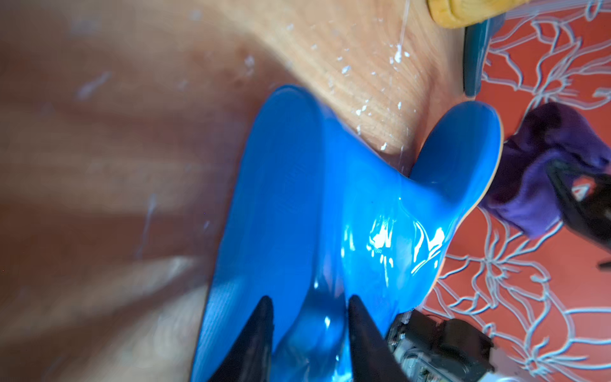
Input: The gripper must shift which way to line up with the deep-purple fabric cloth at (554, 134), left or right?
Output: Right
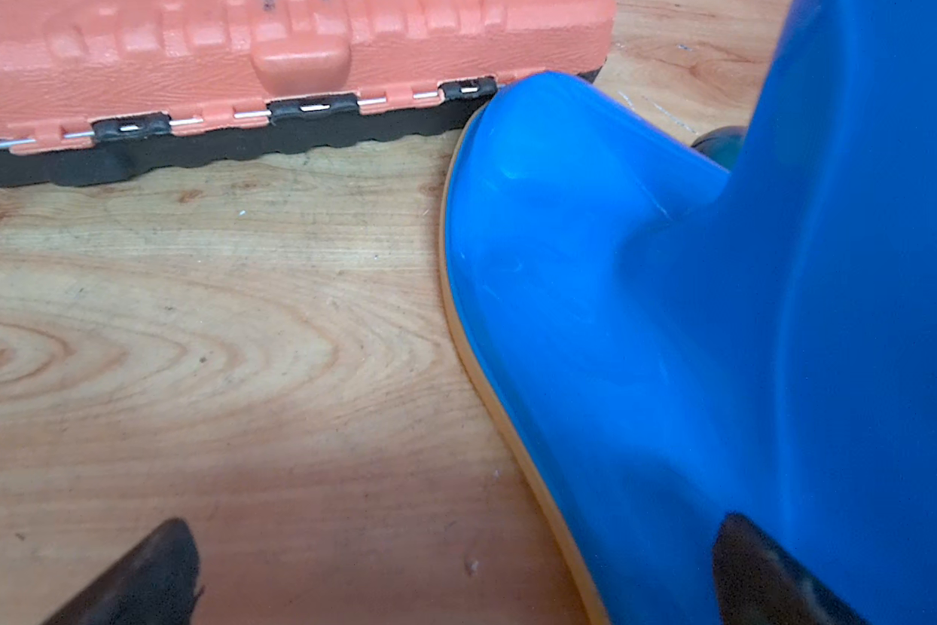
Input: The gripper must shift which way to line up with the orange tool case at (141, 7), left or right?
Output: Left
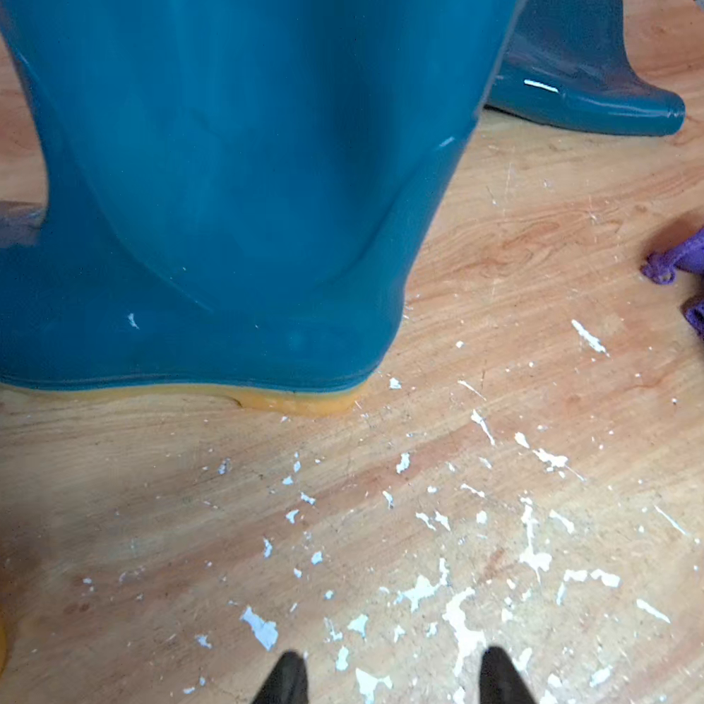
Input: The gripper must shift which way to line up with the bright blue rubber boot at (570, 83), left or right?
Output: Right
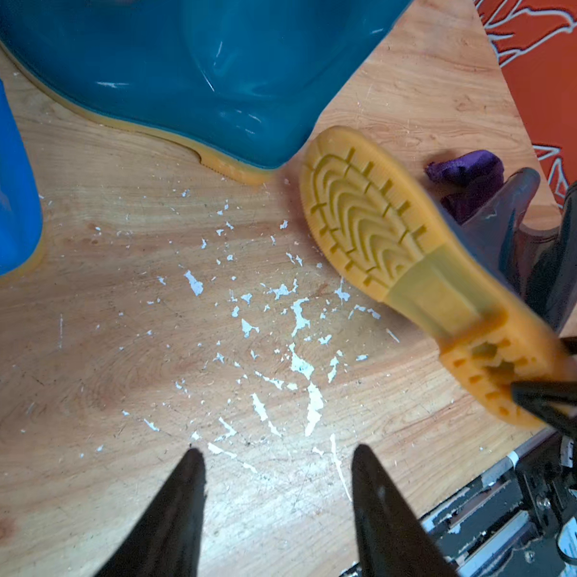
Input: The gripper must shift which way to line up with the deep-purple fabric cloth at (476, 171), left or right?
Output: Right
